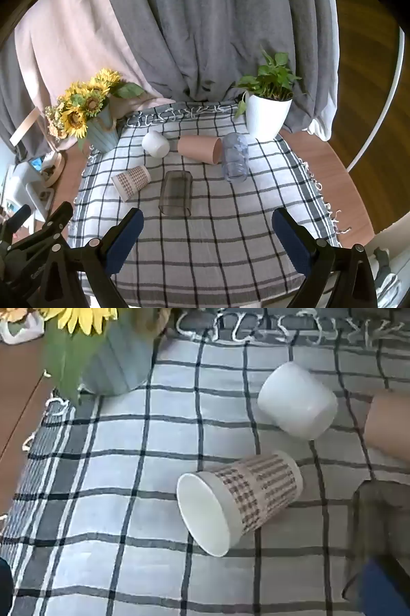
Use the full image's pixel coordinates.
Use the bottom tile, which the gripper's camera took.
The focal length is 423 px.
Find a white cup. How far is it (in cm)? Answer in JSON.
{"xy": [297, 400], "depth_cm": 40.8}
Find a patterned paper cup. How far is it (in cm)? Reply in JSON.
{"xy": [240, 497], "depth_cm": 32.1}
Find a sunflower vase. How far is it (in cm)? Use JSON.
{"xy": [115, 356], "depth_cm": 46.1}
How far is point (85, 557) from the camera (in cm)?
35.9
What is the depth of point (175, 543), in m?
0.364
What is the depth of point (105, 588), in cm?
33.9
